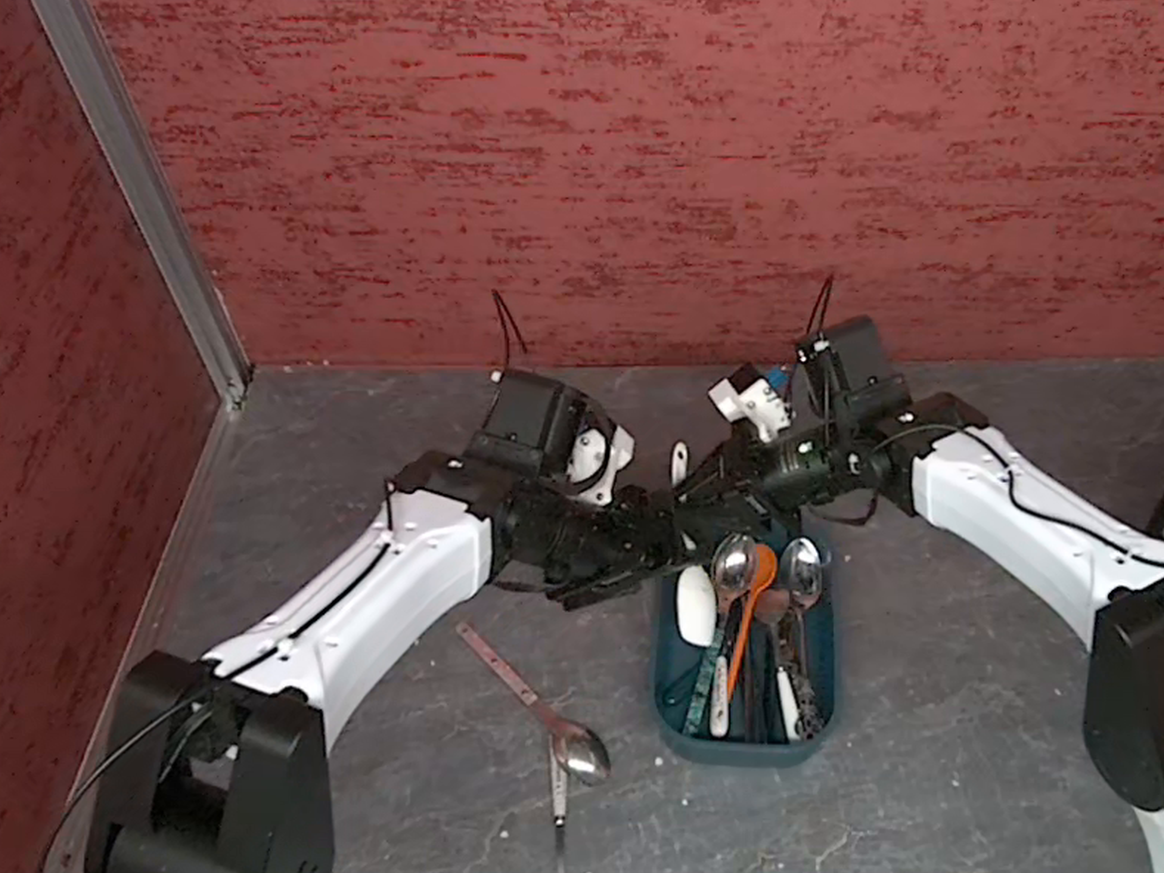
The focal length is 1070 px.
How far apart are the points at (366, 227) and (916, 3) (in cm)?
58.6
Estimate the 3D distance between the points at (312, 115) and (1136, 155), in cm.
79.7
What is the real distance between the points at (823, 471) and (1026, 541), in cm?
20.6
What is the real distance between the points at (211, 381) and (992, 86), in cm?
90.6
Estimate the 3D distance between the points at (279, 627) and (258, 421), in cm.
73.9
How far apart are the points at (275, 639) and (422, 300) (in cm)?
73.3
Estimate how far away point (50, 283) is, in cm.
92.7
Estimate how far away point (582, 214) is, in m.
1.10
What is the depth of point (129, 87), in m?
0.99
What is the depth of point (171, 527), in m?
1.15
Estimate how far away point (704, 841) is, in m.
0.89
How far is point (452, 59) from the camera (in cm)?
96.2
